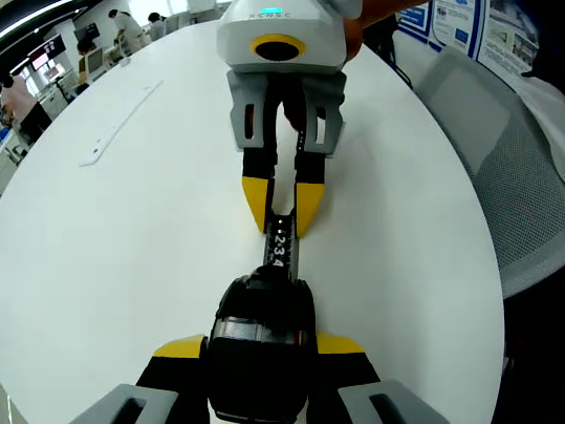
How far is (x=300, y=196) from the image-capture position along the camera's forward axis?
16.8 centimetres

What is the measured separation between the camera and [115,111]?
0.362 meters

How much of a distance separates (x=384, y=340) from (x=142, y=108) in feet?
1.690

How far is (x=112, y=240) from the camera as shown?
18.7 cm

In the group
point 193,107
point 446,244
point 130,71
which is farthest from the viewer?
point 130,71

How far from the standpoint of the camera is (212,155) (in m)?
0.248

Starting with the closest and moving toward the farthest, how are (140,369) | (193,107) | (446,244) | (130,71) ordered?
(140,369)
(446,244)
(193,107)
(130,71)

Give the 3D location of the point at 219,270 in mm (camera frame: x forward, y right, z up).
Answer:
(174, -52, -48)

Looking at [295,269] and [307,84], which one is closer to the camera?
[307,84]

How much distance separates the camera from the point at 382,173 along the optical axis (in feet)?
0.760

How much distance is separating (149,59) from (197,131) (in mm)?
736

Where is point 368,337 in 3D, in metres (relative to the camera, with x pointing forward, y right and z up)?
(0.143, 0.068, -0.095)

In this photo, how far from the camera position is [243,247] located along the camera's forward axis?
7.29 inches

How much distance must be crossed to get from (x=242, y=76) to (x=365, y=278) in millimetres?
186

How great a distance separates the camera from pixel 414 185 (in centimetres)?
22.5

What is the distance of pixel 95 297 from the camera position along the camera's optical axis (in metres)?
0.152

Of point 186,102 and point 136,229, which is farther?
point 186,102

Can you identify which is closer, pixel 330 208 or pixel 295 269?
pixel 295 269

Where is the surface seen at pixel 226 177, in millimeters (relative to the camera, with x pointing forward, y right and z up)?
(228, -58, 36)

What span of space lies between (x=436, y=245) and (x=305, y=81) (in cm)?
19.1

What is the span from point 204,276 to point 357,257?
13.0 centimetres

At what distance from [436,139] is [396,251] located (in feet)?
0.763

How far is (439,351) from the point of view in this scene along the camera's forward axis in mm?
129
